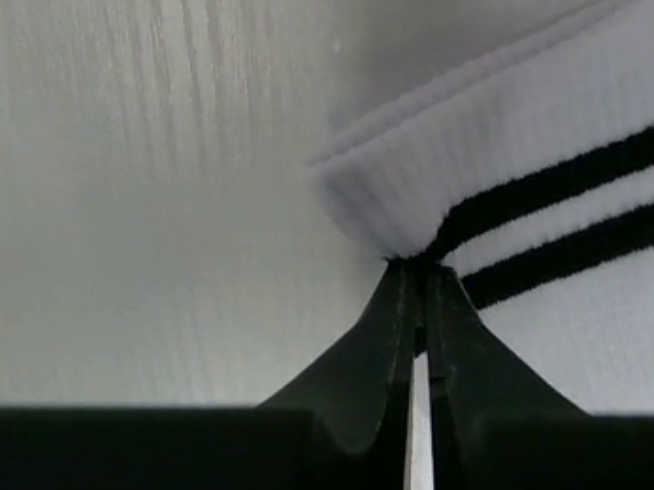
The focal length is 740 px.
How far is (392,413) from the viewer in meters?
0.079

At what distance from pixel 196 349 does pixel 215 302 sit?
0.044 ft

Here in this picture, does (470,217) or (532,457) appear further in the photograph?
(470,217)

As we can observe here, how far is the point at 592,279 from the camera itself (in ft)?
0.503

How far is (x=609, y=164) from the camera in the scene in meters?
0.141

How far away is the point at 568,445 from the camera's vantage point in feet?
0.107

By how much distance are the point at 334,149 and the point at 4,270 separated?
0.074 m

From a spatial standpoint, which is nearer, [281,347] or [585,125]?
[585,125]

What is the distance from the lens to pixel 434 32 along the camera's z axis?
5.28 inches

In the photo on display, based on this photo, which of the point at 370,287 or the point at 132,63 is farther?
the point at 370,287

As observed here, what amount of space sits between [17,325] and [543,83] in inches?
4.79

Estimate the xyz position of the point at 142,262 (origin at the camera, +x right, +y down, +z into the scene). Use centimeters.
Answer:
(-3.8, 0.3, 16.1)

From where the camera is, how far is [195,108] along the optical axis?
0.473 ft

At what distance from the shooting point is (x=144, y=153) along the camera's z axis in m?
0.149

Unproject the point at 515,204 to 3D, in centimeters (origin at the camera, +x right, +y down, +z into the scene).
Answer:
(3.8, -0.8, 14.6)

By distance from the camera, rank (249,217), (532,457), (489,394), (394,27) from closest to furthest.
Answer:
(532,457)
(489,394)
(394,27)
(249,217)

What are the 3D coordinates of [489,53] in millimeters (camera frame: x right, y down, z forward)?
(31, -36, 135)

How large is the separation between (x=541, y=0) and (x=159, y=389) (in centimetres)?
11.9

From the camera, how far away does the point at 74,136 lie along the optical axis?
5.84 inches

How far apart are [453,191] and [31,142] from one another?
0.082m

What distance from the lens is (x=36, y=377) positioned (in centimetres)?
17.6

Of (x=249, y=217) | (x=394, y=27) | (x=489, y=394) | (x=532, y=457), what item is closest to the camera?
(x=532, y=457)
